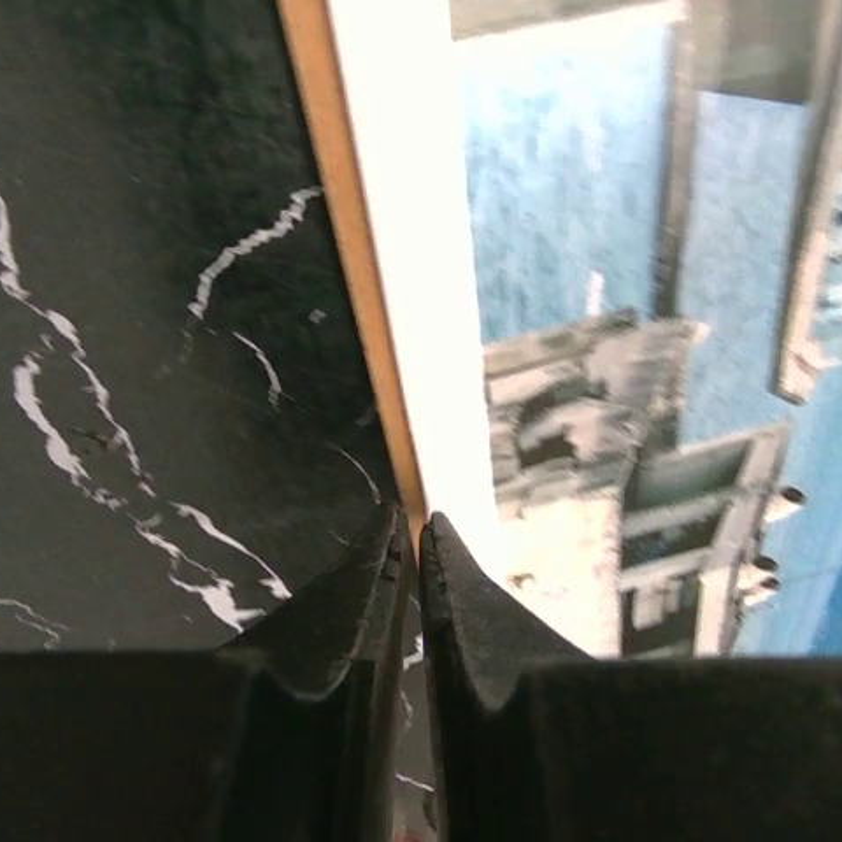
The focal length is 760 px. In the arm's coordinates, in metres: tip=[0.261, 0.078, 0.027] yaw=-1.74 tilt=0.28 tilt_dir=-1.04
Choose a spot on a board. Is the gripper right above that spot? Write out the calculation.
Board: at (351, 230)
Spot straight below the gripper: (405, 499)
Error right in the picture: about -0.008 m
Error up in the picture: about 0.058 m
Picture right, in the arm's axes = (cos(yaw), sin(yaw)) = (cos(-1.74), sin(-1.74)) = (-0.168, -0.986)
Picture up, in the arm's axes = (-sin(yaw), cos(yaw)) = (0.986, -0.168)
Move = error right * picture right + error up * picture up = -0.008 * (-0.168, -0.986) + 0.058 * (0.986, -0.168) = (0.059, -0.002) m
Goal = tip + move = (0.261, 0.078) + (0.059, -0.002) = (0.320, 0.076) m
Distance to move = sqrt(0.059^2 + (-0.002)^2) = 0.059 m
Lined up (within 0.02 m)? 0.059 >= 0.02, so no
